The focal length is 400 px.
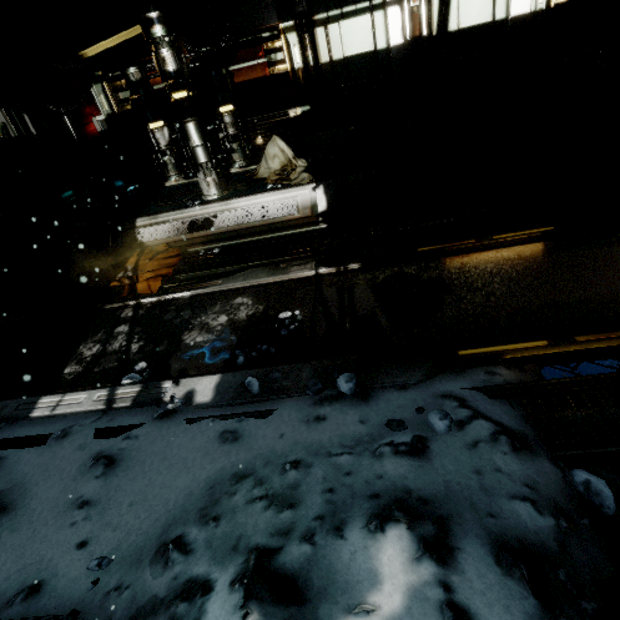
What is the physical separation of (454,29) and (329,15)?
1.95 meters

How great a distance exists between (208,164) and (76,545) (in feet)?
17.1

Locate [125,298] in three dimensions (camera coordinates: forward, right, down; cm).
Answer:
(477, -221, -13)

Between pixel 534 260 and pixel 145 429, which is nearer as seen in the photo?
pixel 145 429

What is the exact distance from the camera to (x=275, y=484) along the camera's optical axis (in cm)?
206

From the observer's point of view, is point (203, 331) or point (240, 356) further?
point (203, 331)

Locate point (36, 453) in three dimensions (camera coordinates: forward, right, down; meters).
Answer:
(2.90, -1.97, 1.04)

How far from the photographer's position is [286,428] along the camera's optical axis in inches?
101

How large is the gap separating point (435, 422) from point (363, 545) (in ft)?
3.02

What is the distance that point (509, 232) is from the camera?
4135 millimetres

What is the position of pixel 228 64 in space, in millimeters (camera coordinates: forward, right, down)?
(6667, -1365, -4130)

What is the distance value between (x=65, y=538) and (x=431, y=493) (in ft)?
6.42

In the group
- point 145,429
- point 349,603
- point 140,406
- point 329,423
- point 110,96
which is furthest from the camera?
point 110,96

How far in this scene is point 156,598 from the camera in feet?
5.24

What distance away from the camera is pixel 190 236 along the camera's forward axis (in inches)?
235

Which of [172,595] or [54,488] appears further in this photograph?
[54,488]

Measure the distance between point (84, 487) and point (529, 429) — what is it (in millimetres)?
2658

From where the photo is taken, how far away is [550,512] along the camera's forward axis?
66.6 inches

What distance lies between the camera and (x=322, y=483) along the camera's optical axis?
199 cm

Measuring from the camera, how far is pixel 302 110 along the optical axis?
6877 mm

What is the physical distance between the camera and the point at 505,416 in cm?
230

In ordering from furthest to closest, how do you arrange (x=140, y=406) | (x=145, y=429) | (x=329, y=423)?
(x=140, y=406), (x=145, y=429), (x=329, y=423)

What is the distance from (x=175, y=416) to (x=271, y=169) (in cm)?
493
